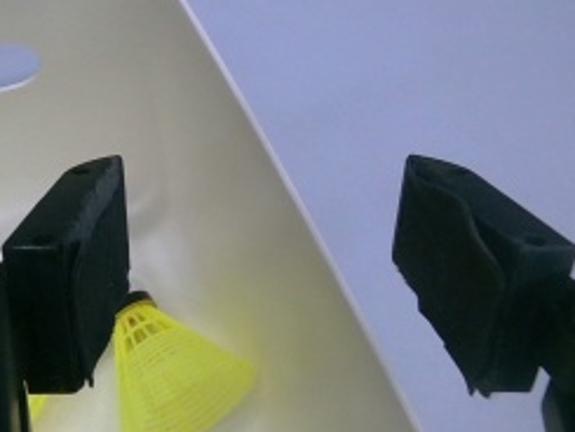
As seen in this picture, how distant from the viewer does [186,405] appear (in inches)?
8.25

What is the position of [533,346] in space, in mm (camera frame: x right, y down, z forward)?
(38, 20, 84)

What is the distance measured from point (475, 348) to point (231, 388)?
6.11 inches

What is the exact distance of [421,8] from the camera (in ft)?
1.327

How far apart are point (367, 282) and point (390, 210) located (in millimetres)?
52

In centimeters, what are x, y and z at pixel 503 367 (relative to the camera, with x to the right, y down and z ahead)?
(3.4, 2.4, 8.5)

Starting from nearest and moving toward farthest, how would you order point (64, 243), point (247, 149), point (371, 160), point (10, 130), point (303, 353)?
point (64, 243), point (247, 149), point (303, 353), point (10, 130), point (371, 160)

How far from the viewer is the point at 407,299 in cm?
30.2

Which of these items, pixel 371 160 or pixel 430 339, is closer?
pixel 430 339

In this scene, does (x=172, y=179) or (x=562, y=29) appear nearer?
(x=172, y=179)

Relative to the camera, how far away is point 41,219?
78 millimetres

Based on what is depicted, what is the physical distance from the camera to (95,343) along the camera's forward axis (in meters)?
0.083

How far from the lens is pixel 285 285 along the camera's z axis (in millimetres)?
169

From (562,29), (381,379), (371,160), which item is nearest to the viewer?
(381,379)

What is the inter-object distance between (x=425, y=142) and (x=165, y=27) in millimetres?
222

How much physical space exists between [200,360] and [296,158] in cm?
15.5

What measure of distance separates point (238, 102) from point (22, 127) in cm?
12.6

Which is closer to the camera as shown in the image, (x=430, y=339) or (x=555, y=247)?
(x=555, y=247)

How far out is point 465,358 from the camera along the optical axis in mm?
90

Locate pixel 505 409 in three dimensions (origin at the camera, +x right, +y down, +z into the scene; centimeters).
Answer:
(11.6, 10.4, 28.9)

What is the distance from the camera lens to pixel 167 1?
0.544ft

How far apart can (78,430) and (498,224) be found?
21.9cm

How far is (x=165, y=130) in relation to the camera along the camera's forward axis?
23.0 cm
